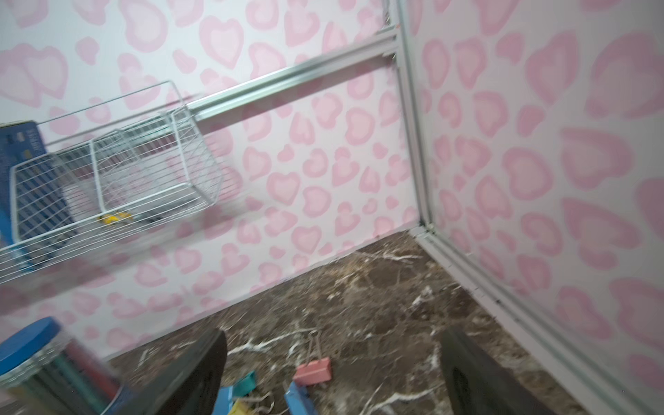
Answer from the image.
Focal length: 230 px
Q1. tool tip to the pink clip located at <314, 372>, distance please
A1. 28.5 cm

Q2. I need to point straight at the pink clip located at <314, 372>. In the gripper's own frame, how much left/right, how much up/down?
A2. 2.2 cm left, then 25.1 cm down

